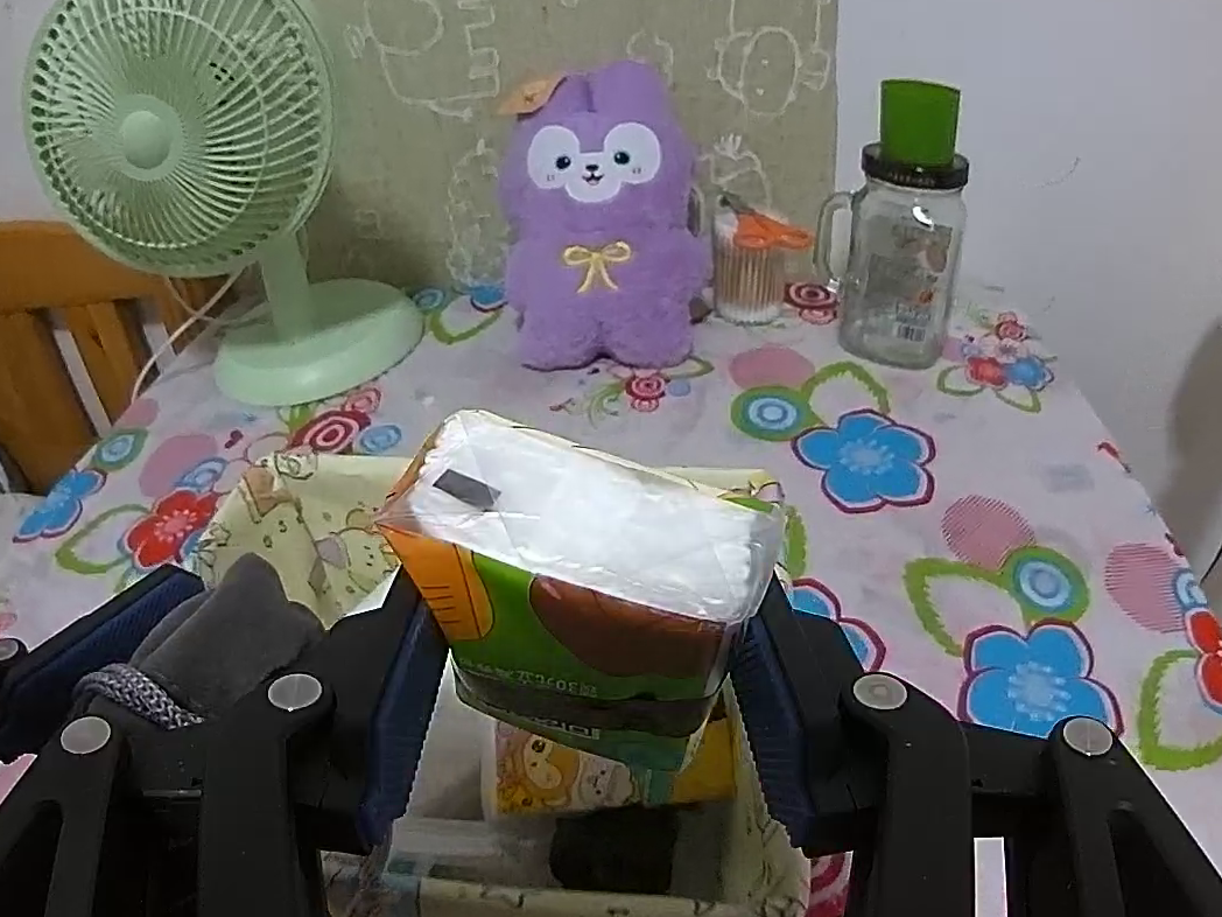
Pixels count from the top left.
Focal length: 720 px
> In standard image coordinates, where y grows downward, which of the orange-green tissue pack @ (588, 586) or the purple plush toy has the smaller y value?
the purple plush toy
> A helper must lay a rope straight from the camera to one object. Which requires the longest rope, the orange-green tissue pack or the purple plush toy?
the purple plush toy
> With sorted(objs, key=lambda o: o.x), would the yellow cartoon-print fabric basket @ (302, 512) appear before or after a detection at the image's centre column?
before
